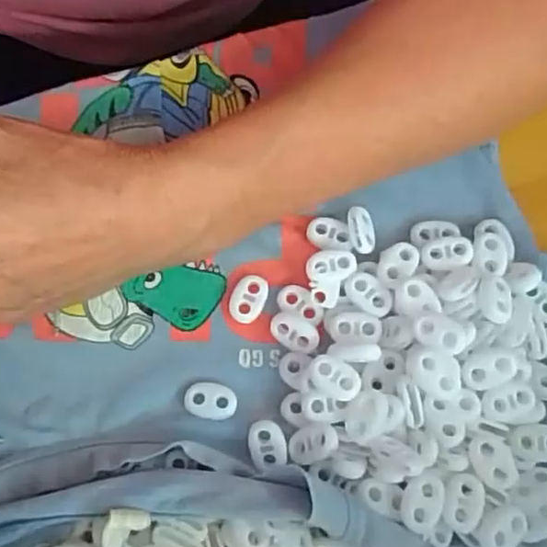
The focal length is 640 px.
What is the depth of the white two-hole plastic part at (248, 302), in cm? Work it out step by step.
Opposite edges: (248, 274), (248, 325)
Physical span ≈ 2.3 cm
Apparent span = 325 - 274 = 51 px
Distance from the camera = focal length · physical span / apparent span = 640 · 2.3 / 51 = 28.9 cm
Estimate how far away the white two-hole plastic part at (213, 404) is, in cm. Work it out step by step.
Opposite edges: (183, 402), (237, 402)
Physical span ≈ 2.4 cm
Apparent span = 237 - 183 = 54 px
Distance from the camera = focal length · physical span / apparent span = 640 · 2.4 / 54 = 28.4 cm
